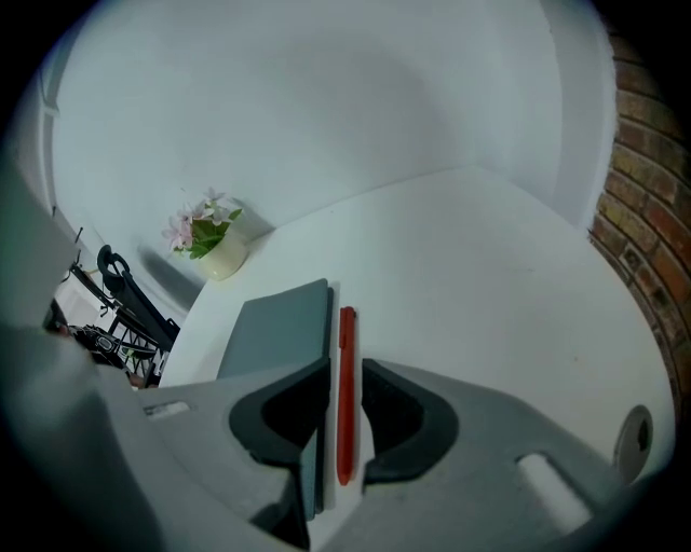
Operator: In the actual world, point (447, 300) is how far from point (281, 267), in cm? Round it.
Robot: 26 cm
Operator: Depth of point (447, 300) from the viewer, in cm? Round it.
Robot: 14 cm
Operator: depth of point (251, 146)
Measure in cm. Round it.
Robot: 28 cm
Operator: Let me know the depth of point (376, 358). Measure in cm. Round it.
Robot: 13 cm
